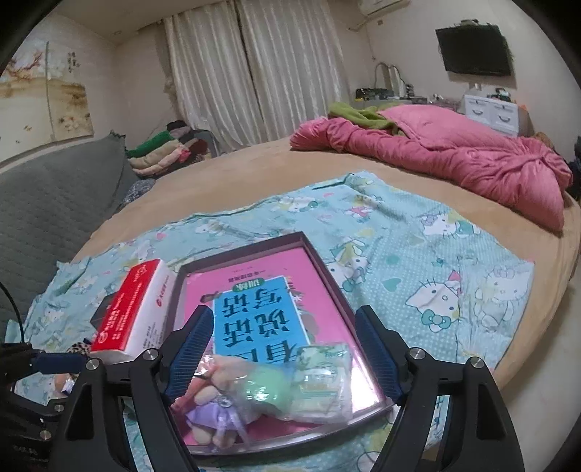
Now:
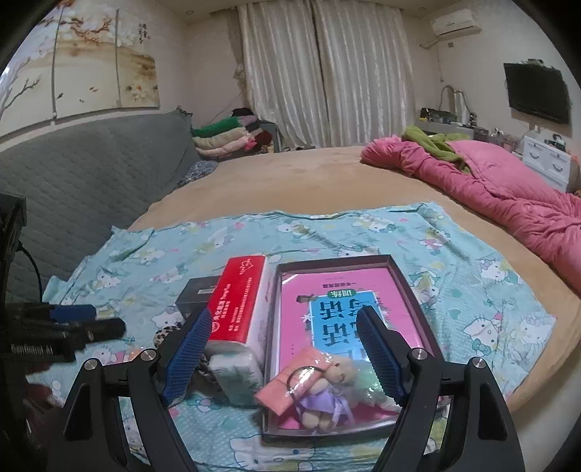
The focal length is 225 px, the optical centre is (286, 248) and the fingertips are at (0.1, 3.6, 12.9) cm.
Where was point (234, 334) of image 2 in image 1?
[116, 342]
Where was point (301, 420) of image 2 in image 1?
[193, 435]
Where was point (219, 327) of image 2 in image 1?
[107, 337]
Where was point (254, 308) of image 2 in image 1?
[139, 313]
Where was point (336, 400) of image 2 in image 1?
[222, 412]
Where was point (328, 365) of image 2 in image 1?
[211, 369]
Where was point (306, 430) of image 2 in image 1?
[205, 447]
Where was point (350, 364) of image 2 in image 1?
[239, 366]
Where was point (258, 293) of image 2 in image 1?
[145, 298]
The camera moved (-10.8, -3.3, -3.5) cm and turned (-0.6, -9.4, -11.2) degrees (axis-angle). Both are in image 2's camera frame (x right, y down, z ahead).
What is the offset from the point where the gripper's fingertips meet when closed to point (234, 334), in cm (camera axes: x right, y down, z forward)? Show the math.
In image 1: (116, 342)
Lens distortion: too large to triangulate
Estimated depth ≈ 23.7 cm
Right of the camera ≈ -6.0 cm
Down from the camera ≈ 9.8 cm
From the fingertips = (right, down, depth) - fingertips = (-6.0, 9.8, 23.7) - (0.1, 3.6, 12.9) = (-6.1, 6.2, 10.8) cm
Would closing now pinch that exact spot? no
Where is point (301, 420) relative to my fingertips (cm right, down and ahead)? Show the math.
In image 1: (193, 435)
Lens distortion: too large to triangulate
Estimated depth ≈ 19.1 cm
Right of the camera ≈ 1.7 cm
Down from the camera ≈ 18.6 cm
From the fingertips = (right, down, depth) - fingertips = (1.7, 18.6, 19.1) - (0.1, 3.6, 12.9) = (1.6, 15.0, 6.2) cm
Would closing now pinch that exact spot? no
